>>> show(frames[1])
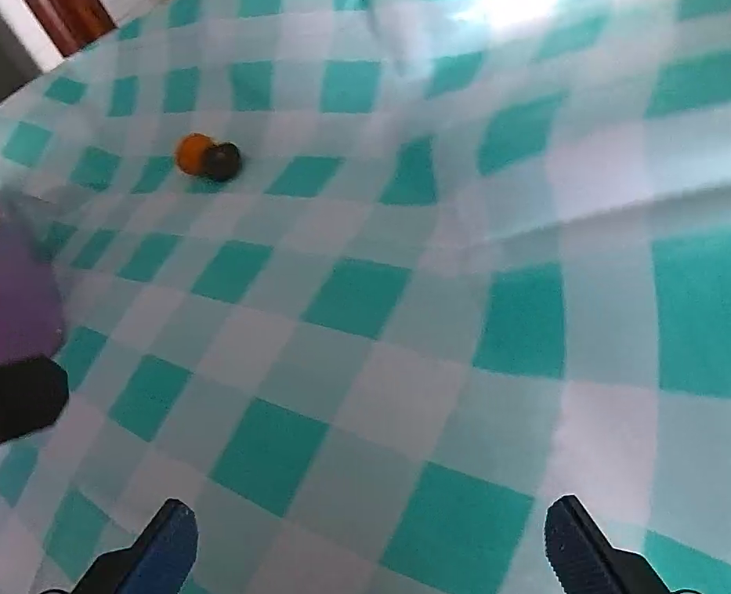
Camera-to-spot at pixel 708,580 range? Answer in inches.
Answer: 4.4 inches.
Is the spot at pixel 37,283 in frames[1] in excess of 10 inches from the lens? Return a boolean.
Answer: True
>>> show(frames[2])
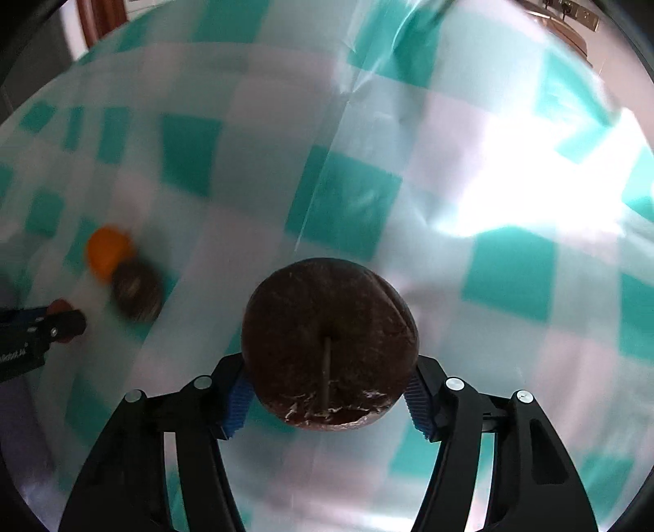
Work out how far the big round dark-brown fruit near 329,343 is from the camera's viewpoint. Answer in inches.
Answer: 3.0 inches.
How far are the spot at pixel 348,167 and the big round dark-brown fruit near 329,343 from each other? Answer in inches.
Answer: 3.8 inches.
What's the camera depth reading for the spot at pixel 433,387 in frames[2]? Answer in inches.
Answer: 2.9 inches.
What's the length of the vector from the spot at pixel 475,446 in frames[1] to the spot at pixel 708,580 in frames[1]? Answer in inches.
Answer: 4.9 inches.
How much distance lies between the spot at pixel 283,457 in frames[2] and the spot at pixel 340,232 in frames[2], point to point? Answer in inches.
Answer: 5.0 inches.
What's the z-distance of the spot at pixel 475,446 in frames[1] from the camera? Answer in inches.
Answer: 8.4 inches.
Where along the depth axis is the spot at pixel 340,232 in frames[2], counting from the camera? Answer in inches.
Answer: 5.4 inches.
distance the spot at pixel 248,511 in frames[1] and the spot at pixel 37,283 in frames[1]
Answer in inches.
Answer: 12.4 inches.
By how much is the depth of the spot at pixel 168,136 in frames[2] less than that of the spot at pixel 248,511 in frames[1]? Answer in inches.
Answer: 3.7 inches.
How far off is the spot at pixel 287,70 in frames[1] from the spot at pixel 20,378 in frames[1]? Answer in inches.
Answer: 17.1 inches.
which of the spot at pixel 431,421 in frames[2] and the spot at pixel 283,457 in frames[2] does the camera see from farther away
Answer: The spot at pixel 283,457 in frames[2].
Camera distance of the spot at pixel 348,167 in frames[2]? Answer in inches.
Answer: 5.1 inches.
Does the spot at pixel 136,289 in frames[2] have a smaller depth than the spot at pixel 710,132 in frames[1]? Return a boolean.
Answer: True
